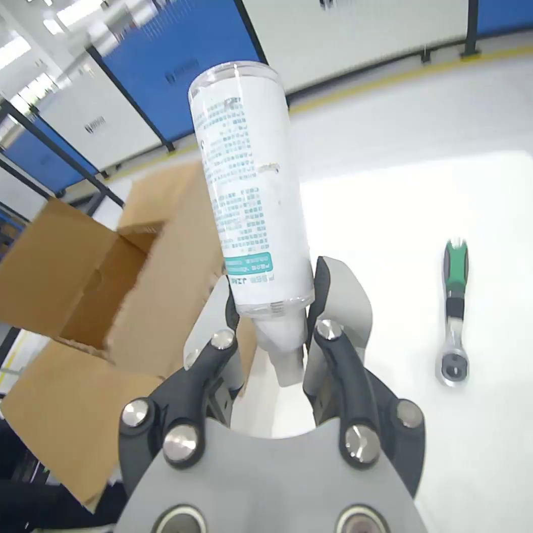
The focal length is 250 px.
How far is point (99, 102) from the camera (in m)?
2.397
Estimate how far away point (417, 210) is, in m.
0.408
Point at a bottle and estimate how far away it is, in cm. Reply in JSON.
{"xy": [251, 213], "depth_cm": 9.1}
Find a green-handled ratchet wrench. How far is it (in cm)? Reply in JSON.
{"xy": [455, 313], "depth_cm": 29.5}
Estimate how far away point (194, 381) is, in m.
0.071
